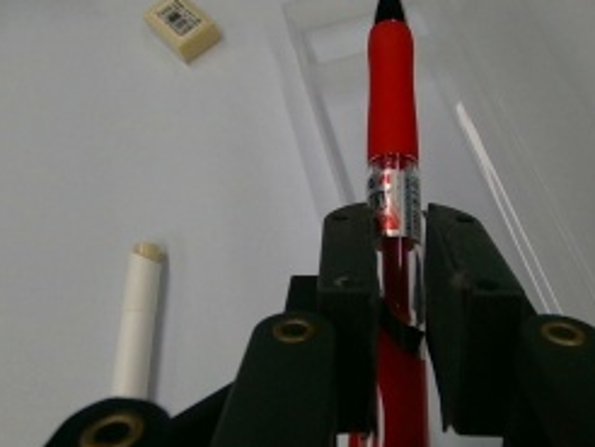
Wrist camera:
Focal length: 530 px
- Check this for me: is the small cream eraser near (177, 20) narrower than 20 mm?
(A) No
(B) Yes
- A
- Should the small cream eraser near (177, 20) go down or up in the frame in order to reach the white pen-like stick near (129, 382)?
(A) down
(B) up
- A
